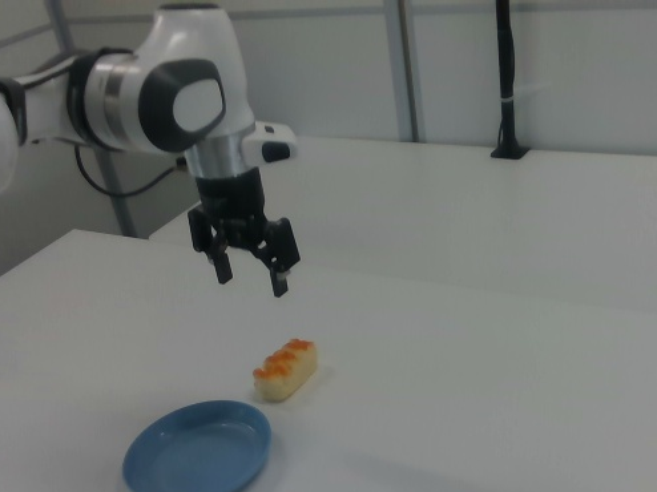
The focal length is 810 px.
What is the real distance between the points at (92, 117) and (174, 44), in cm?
11.1
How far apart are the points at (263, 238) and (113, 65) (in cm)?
27.6
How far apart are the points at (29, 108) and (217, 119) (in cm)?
18.2
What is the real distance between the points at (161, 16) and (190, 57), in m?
0.06
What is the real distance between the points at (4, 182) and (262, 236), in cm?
37.2
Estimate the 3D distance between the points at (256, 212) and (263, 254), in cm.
5.3
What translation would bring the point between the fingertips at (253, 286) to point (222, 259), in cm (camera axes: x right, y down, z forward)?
-4.0, -3.5, 0.4
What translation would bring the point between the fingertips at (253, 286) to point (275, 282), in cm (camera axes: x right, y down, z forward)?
3.5, -0.3, -4.2
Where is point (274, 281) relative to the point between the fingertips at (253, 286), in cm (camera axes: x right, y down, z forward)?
3.4, -0.5, -4.3
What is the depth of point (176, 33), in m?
0.82
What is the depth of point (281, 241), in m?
0.96
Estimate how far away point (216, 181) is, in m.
0.95
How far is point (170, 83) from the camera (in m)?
0.79
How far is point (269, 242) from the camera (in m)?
1.00
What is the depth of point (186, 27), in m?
0.82
